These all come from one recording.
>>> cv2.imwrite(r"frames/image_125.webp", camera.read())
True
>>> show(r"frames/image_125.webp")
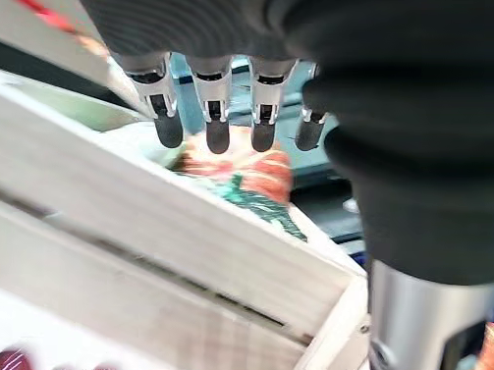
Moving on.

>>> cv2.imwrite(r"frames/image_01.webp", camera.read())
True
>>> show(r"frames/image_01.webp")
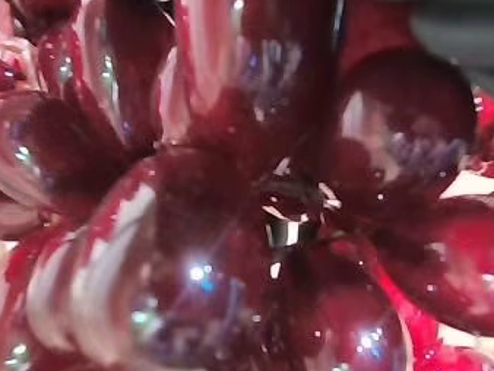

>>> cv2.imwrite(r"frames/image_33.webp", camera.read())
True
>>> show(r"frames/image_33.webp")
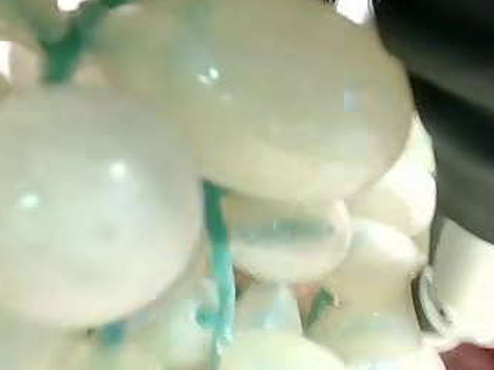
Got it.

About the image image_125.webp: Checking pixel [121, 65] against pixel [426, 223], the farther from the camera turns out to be pixel [121, 65].
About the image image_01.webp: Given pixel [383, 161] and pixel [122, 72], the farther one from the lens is pixel [122, 72].
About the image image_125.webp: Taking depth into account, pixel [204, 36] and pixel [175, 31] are 0.7 cm apart.
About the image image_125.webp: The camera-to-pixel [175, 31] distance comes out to 7.5 cm.
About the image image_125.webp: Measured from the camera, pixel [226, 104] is 16.6 cm away.
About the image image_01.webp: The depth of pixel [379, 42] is 6.2 cm.
